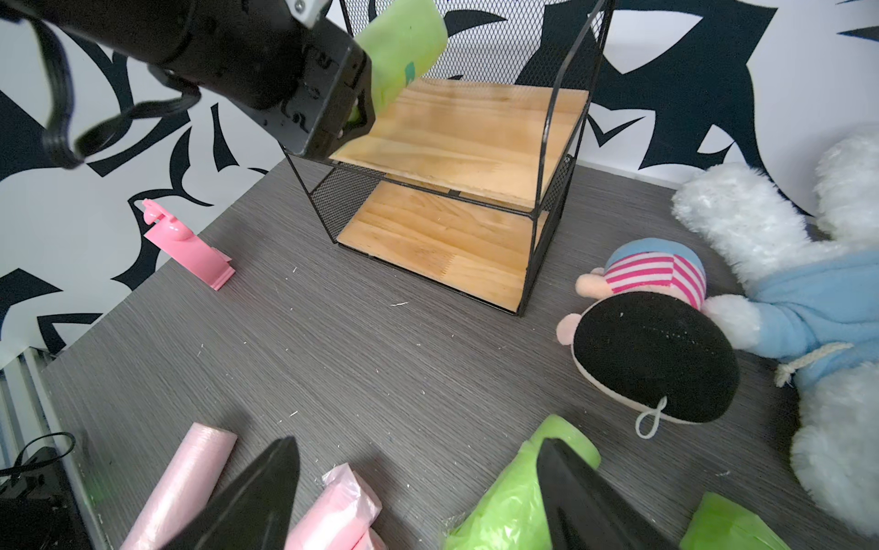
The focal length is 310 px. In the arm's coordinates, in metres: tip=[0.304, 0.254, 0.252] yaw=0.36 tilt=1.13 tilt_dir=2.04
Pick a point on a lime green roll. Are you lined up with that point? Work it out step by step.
Lime green roll: pixel (404, 39)
Spot straight below the gripper: (475, 501)
Offset right in the picture ~ -0.013 m
Offset up in the picture ~ 0.260 m
Picture right, in the arm's axes = (cos(yaw), sin(yaw)) = (cos(0.36), sin(0.36)) = (0.936, 0.352)
Picture up, in the arm's axes = (-sin(yaw), cos(yaw)) = (-0.352, 0.936)
Move = offset right * picture right + offset up * picture up = -0.013 * (0.936, 0.352) + 0.260 * (-0.352, 0.936) = (-0.104, 0.239) m
Goal = tip + move = (0.304, 0.254) + (-0.104, 0.239) = (0.200, 0.493) m
Distance to move = sqrt((-0.104)**2 + 0.239**2) = 0.261 m
Lined up (within 0.02 m)? 0.261 >= 0.02, so no
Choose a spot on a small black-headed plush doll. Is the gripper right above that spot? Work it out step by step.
Small black-headed plush doll: pixel (651, 352)
Spot straight below the gripper: (475, 501)
Offset right in the picture ~ 0.145 m
Offset up in the picture ~ 0.083 m
Picture right, in the arm's axes = (cos(yaw), sin(yaw)) = (cos(0.36), sin(0.36)) = (0.936, 0.352)
Picture up, in the arm's axes = (-sin(yaw), cos(yaw)) = (-0.352, 0.936)
Move = offset right * picture right + offset up * picture up = 0.145 * (0.936, 0.352) + 0.083 * (-0.352, 0.936) = (0.107, 0.129) m
Goal = tip + move = (0.304, 0.254) + (0.107, 0.129) = (0.411, 0.383) m
Distance to move = sqrt(0.107**2 + 0.129**2) = 0.168 m
Lined up (within 0.02 m)? 0.168 >= 0.02, so no
